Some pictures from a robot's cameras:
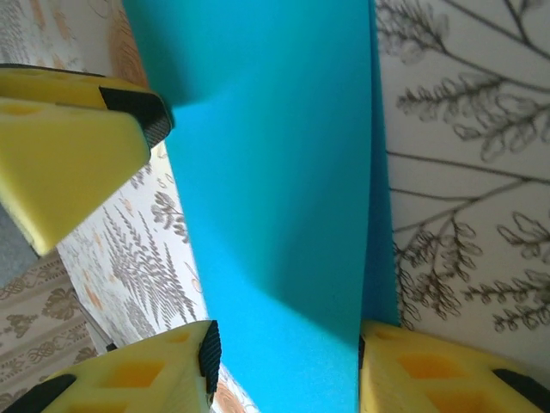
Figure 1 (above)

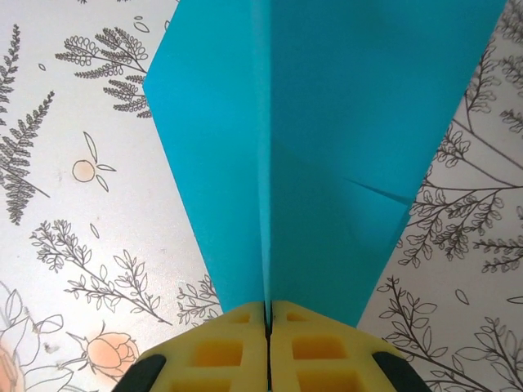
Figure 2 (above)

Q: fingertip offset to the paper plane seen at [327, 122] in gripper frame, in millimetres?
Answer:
I'd say 19mm to the right, 50mm up and 31mm forward.
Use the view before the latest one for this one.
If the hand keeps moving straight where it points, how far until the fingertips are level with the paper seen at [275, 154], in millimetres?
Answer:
Something like 22mm.
